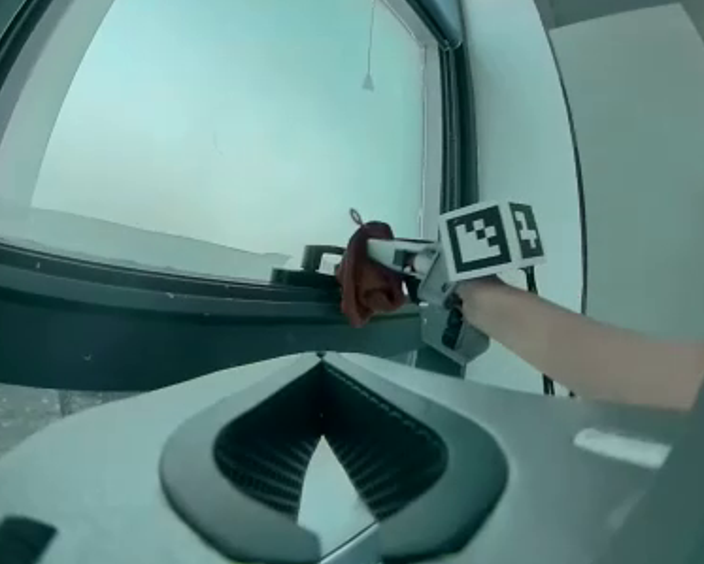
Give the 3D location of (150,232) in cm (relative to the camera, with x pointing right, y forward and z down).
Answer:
(-21.2, 25.3, -4.4)

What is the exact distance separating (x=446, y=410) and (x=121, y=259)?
1.003 ft

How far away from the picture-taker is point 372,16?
1.616 feet

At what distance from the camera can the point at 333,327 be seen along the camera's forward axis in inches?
15.35

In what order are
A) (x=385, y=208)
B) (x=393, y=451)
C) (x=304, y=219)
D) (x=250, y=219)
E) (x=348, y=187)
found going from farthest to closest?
1. (x=385, y=208)
2. (x=348, y=187)
3. (x=304, y=219)
4. (x=250, y=219)
5. (x=393, y=451)

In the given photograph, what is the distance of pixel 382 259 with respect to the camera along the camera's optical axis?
344mm

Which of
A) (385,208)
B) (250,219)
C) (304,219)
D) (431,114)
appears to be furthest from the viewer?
(431,114)

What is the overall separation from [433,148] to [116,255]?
2.366 feet

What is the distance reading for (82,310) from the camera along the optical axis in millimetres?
167

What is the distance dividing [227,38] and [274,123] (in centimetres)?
13.8

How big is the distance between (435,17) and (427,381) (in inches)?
34.52

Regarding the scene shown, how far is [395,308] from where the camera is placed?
1.212ft

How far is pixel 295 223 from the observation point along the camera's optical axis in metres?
0.40

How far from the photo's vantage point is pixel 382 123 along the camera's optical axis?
54.4 centimetres

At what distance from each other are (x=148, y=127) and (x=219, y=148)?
90 millimetres

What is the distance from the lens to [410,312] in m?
0.55

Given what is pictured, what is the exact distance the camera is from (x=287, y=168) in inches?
14.89

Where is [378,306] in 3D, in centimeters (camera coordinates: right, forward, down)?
(3.4, 37.1, 3.1)

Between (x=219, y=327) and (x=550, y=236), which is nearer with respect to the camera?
(x=219, y=327)

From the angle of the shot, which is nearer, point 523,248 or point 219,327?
point 523,248

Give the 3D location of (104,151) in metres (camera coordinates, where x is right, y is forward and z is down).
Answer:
(-0.246, 0.200, -0.120)

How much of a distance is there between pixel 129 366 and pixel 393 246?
0.29 m
